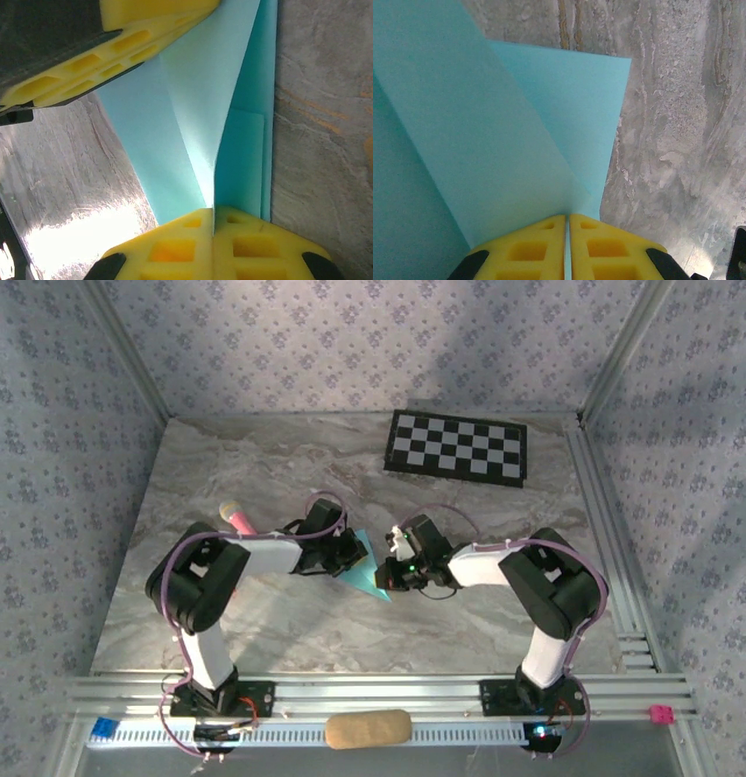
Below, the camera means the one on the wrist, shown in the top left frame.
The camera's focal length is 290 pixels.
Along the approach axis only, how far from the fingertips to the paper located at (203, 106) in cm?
1.9 cm.

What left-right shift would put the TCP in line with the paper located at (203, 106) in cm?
Left: 0.3 cm.

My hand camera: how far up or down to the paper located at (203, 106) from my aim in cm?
Up: 3.3 cm.

